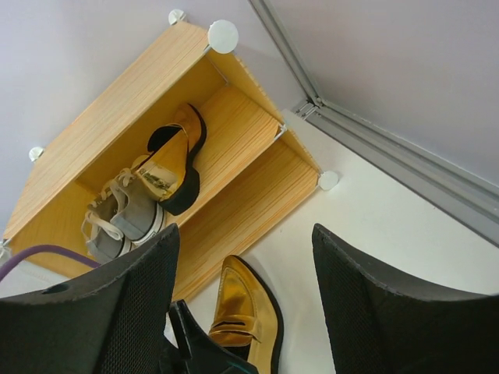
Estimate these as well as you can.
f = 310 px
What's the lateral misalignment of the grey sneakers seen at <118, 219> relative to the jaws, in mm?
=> Around 195 millimeters to the left.
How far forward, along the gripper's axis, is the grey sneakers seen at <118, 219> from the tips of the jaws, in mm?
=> The grey sneakers seen at <118, 219> is 185 millimeters ahead.
